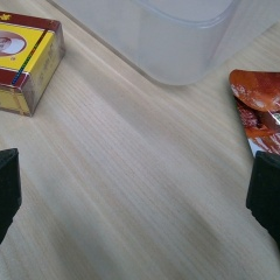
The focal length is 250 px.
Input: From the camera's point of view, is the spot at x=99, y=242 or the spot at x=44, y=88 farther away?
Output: spot at x=44, y=88
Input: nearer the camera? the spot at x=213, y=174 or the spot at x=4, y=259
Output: spot at x=4, y=259
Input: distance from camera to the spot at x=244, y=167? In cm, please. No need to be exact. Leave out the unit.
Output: 14
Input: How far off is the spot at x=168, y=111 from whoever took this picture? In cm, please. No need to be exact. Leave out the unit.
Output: 15
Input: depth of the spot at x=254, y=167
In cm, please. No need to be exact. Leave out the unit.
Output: 9
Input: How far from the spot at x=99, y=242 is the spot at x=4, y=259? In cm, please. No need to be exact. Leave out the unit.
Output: 4
